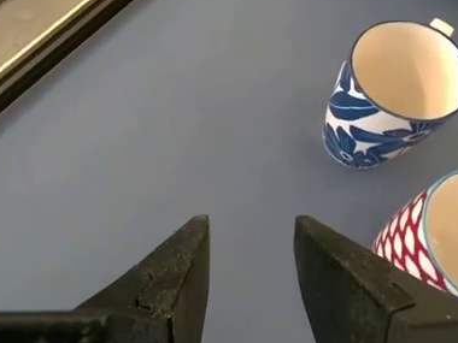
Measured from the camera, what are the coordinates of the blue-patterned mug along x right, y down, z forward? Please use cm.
[14.3, -6.0, 30.0]

